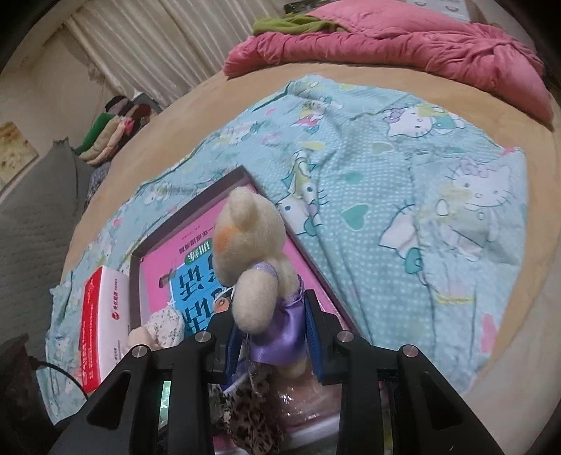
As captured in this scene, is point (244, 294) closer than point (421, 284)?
Yes

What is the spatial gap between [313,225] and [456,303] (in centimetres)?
15.2

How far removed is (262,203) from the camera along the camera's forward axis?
0.100m

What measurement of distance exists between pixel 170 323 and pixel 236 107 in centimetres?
57.9

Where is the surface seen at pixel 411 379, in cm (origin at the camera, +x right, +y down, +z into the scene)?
(4.4, 4.6, 5.0)

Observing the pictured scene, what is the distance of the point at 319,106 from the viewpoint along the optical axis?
321mm

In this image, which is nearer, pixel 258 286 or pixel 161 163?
pixel 258 286

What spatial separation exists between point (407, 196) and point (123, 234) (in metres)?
0.566

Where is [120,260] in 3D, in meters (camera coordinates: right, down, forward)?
(-0.340, 0.046, 0.382)

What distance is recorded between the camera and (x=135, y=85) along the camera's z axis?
1634 mm

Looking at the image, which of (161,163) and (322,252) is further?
(161,163)

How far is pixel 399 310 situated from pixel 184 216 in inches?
11.46

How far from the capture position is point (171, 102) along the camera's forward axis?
2.028 metres

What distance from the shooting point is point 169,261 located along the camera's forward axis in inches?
11.02

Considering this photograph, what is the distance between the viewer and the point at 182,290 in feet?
0.801

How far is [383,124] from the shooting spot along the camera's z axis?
24.0 cm

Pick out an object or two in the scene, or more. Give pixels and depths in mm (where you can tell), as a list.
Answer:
- crumpled pink quilt [403,45]
- cartoon-cat blue sheet [438,181]: 170 mm
- round tan bed [519,332]

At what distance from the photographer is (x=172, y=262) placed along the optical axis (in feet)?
0.911
